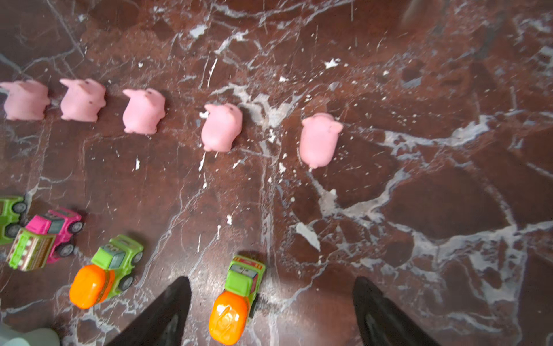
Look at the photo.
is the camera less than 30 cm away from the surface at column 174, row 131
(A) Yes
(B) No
A
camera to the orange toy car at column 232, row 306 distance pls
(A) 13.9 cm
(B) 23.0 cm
A
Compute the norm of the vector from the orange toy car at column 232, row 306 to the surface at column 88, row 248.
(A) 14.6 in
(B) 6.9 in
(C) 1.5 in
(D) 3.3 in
B
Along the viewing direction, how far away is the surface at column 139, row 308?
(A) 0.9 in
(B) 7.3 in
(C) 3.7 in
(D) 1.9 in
B
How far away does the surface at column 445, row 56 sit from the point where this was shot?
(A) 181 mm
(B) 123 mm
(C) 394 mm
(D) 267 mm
A
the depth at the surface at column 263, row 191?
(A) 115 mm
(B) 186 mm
B
